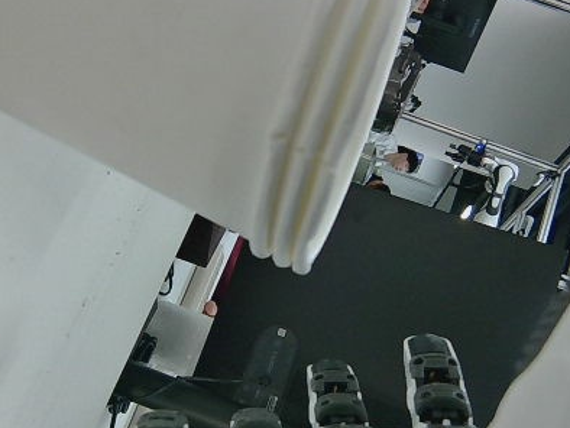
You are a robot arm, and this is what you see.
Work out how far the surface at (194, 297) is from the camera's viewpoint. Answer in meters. The surface at (194, 297) sits about 0.955 meters away.
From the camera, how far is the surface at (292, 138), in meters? Somewhere near 0.135 meters.
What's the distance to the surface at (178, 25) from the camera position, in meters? The depth is 0.137 meters.
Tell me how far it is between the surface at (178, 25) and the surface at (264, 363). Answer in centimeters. 54.9 centimeters or so.
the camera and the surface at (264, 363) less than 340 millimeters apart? No.
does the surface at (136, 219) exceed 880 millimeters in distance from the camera No.
